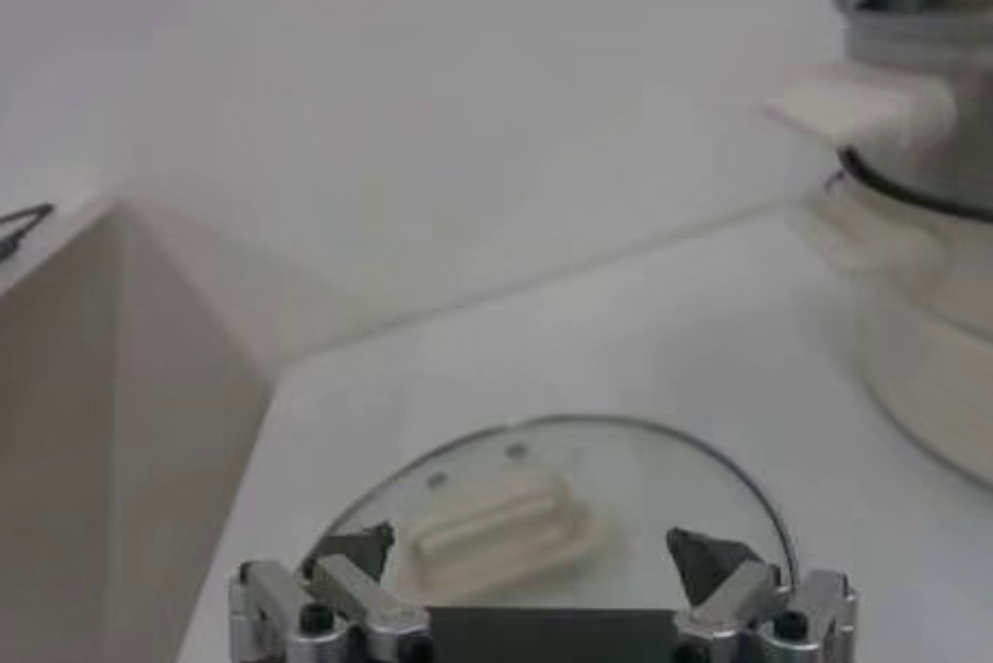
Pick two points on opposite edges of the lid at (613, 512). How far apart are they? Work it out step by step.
Real size: about 25.9 cm
Endpoints: (348, 512), (775, 512)
Apparent size = 775 - 348 = 427 px
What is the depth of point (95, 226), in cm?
63.0
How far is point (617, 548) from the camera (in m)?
0.38
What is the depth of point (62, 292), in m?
0.66
